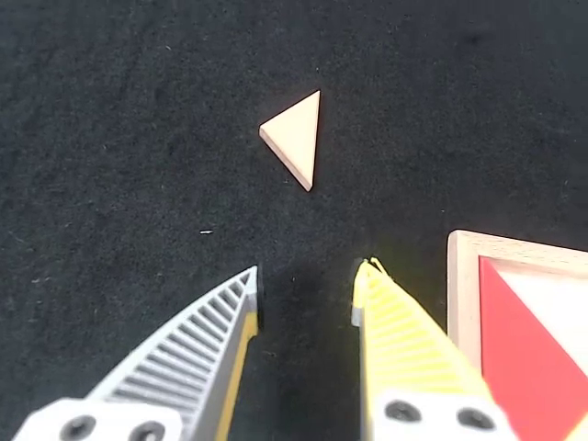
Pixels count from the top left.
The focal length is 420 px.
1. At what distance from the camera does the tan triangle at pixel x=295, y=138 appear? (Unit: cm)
about 18.5 cm
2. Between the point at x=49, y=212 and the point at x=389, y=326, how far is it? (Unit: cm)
about 13.6 cm
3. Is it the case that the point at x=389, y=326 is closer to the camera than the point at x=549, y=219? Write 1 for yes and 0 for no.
1
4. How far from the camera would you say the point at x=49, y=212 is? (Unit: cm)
about 16.5 cm
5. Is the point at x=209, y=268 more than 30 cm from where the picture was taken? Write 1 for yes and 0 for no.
0
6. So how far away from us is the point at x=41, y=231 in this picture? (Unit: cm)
about 16.2 cm
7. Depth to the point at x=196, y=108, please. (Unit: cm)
about 18.9 cm
